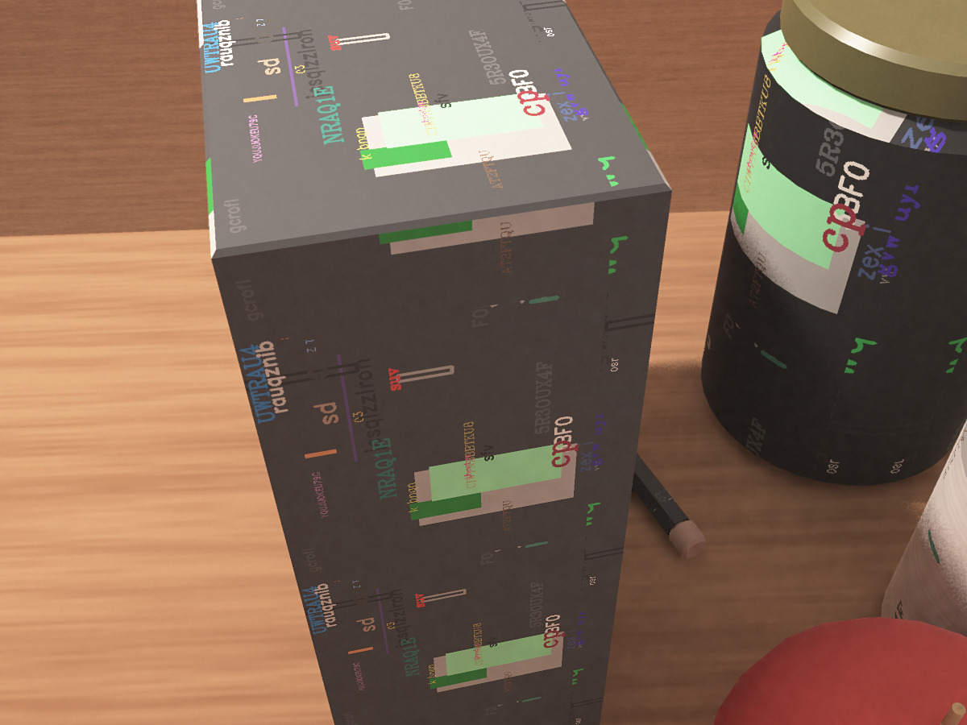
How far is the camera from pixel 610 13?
2405 mm

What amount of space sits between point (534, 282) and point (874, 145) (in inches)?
5.51

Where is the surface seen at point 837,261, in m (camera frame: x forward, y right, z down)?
(0.280, 0.094, -0.027)

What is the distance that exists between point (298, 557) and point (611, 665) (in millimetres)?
145

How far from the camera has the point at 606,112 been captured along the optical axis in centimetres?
15.7

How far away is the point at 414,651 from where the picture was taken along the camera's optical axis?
0.217 metres

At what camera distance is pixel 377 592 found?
0.199 meters

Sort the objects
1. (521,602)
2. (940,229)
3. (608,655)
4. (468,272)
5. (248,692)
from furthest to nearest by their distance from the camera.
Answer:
(248,692) > (940,229) > (608,655) > (521,602) > (468,272)

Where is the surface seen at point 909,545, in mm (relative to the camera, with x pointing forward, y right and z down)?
(288, 116, 50)

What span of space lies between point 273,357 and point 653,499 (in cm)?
20.4

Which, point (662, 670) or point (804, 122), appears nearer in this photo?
point (804, 122)

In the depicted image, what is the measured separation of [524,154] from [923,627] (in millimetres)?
152

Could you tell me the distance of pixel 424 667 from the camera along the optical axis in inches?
8.75

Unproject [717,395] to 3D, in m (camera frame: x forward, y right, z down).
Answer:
(0.352, 0.078, 0.011)

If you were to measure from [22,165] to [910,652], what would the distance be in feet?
6.892

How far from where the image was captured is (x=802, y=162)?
0.271 meters

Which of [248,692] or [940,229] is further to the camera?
[248,692]

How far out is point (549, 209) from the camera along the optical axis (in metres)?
0.142

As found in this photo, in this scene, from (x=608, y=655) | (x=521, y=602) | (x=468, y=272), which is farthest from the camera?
(x=608, y=655)

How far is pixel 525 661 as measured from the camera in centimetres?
23.0

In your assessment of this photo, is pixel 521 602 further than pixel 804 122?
No

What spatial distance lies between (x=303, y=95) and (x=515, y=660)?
5.10 inches

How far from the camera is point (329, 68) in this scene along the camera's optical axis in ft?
0.547
